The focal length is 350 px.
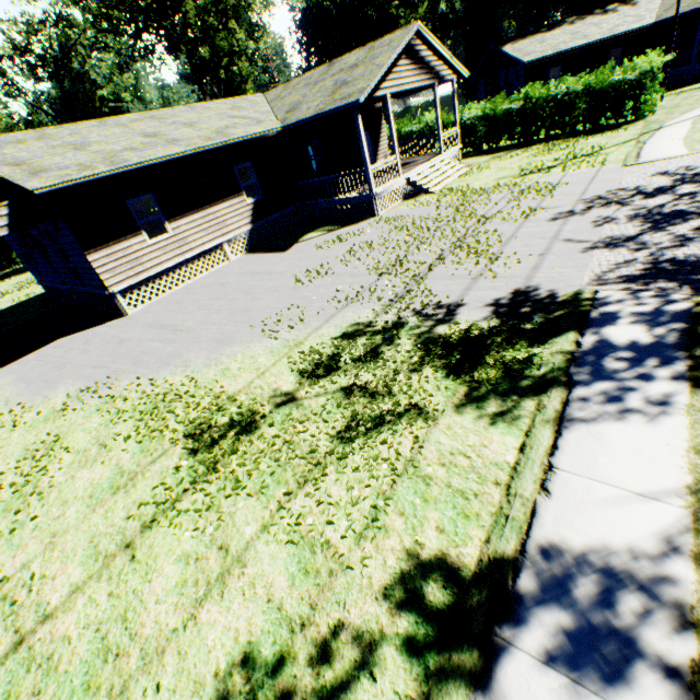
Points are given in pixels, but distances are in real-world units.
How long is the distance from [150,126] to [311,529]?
18.0 meters

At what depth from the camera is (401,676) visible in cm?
281

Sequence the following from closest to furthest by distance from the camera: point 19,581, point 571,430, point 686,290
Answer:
1. point 571,430
2. point 19,581
3. point 686,290

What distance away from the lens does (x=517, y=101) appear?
22047 millimetres

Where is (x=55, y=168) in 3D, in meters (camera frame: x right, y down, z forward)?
(-9.13, -5.61, 10.84)

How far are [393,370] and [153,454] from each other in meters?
4.33

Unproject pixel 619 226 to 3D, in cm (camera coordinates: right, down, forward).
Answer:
(670, -306, 870)

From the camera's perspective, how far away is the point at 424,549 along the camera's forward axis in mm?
3570

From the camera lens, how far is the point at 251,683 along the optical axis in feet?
9.92

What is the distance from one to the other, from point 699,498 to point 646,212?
8672mm

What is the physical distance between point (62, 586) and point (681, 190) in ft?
50.3

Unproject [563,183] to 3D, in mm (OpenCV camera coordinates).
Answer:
(8009, -6247, 13109)

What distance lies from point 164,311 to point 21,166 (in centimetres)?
587

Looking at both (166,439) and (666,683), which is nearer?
(666,683)

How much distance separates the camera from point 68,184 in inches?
403

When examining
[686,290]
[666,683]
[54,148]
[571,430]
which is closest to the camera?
[666,683]

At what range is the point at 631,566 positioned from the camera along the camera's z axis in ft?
9.68

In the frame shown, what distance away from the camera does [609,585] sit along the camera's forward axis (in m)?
2.88

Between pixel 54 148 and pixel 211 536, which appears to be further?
pixel 54 148

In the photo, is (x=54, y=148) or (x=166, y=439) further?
(x=54, y=148)

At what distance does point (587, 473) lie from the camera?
3.70 metres

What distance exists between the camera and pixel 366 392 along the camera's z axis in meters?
5.88

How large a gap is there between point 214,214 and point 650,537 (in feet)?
54.3
